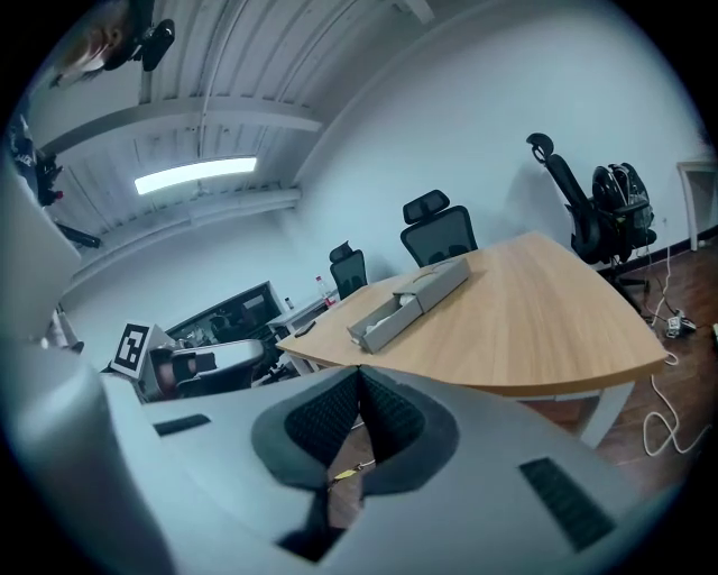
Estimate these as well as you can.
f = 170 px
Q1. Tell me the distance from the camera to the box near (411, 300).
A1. About 0.42 m

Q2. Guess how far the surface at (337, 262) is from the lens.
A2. About 1.97 m

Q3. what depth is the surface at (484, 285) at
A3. About 0.40 m

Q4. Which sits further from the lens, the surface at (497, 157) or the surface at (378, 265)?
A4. The surface at (378, 265)

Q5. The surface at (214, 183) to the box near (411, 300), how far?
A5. About 3.23 m

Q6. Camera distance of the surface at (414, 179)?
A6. About 1.48 m

